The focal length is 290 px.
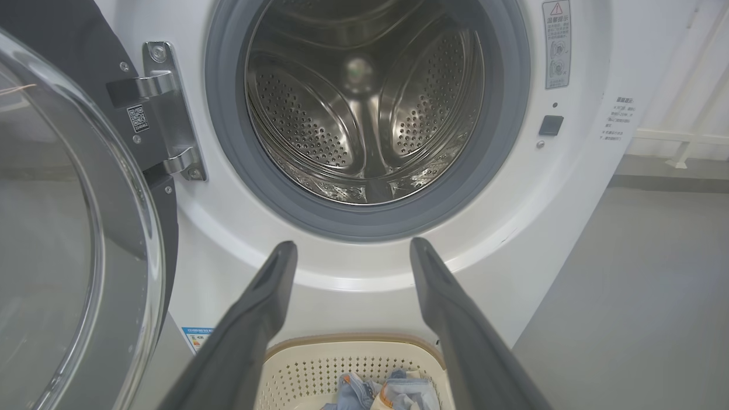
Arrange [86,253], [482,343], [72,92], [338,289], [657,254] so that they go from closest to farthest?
[482,343] → [72,92] → [86,253] → [338,289] → [657,254]

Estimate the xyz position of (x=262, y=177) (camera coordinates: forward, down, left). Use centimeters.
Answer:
(33.1, -3.2, 11.9)

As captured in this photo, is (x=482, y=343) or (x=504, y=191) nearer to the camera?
(x=482, y=343)

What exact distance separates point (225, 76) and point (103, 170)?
0.154 m

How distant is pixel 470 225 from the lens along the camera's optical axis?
0.386 meters

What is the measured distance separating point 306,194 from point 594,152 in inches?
13.55

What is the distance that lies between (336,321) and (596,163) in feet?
1.329

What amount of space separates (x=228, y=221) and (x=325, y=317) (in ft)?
0.678

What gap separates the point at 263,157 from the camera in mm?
340

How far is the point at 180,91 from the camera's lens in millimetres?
264

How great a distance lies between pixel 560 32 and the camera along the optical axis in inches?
10.34

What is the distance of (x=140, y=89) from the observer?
0.748 ft

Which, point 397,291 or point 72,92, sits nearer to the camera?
point 72,92

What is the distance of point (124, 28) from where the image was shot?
0.228 meters

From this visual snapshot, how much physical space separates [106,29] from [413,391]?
1.729 ft

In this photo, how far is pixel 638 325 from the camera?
64.0cm

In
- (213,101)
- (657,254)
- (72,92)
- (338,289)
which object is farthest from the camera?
(657,254)

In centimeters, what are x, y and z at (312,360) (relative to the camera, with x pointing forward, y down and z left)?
(45.1, 24.3, 8.2)

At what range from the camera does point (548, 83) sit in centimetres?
29.0

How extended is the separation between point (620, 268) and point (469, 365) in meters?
1.019

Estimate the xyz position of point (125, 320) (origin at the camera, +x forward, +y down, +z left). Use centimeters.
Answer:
(18.7, 7.8, 16.2)

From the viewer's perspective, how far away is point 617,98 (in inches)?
11.13

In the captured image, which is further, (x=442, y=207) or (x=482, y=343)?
(x=442, y=207)
